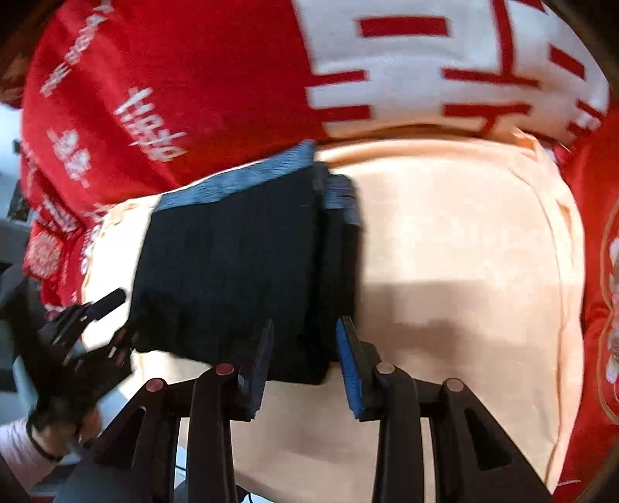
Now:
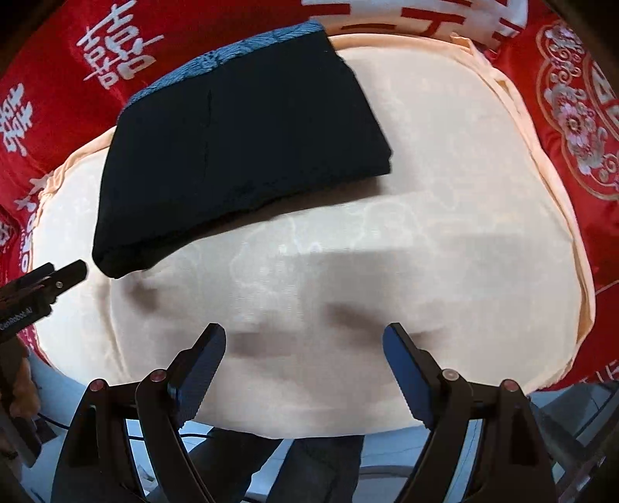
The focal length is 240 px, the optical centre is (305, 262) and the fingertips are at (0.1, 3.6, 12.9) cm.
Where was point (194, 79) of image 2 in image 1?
[202, 205]
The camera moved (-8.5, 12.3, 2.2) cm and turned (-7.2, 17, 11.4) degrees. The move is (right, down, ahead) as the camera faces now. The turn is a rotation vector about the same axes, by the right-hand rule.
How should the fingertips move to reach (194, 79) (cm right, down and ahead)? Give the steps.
In image 1: (202, 205)
Lens distortion: too large to triangulate
Depth ≈ 16.1 cm
Right of the camera ≈ -10.7 cm
Down from the camera ≈ -17.7 cm
From the fingertips = (right, down, depth) - fingertips = (-10.7, -17.7, 16.1) - (0.1, 3.6, 12.9) = (-10.8, -21.3, 3.2) cm
Would the fingertips close on that exact spot? no
